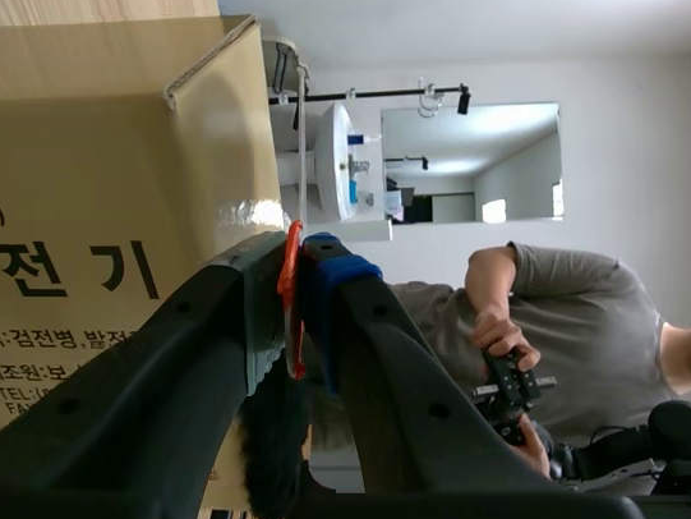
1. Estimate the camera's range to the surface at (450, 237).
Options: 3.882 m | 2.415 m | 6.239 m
2.415 m
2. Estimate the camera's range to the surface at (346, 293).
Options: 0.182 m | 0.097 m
0.097 m
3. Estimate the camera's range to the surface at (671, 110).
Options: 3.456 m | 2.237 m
2.237 m
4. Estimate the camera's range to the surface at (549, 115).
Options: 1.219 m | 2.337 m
2.337 m
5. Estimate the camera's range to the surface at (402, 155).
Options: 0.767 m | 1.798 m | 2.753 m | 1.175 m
2.753 m
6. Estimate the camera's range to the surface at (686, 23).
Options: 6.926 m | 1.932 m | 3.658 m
1.932 m
